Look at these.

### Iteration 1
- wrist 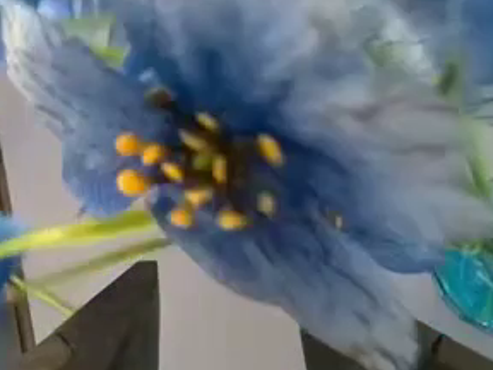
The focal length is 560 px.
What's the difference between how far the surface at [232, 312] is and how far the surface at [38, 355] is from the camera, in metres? roughly 0.292 m
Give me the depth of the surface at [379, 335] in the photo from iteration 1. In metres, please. roughly 0.076 m
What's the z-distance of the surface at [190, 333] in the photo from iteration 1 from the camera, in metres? roughly 0.362 m

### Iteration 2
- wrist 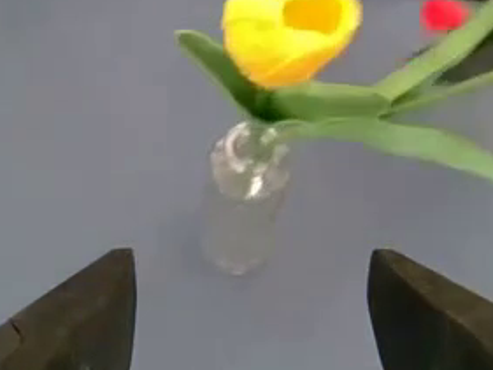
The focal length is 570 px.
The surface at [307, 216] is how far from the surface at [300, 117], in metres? roughly 0.252 m
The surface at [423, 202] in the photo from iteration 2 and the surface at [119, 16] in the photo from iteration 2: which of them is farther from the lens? the surface at [119, 16] in the photo from iteration 2
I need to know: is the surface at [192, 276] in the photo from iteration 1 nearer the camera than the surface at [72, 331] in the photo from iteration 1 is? no
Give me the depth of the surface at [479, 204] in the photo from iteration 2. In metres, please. roughly 0.500 m
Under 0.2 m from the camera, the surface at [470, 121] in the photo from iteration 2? no
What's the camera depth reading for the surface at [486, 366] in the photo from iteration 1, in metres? roughly 0.069 m
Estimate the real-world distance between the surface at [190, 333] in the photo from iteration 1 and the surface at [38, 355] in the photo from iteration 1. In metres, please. roughly 0.310 m
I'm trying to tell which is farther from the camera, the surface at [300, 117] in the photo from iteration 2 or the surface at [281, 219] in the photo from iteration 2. the surface at [281, 219] in the photo from iteration 2
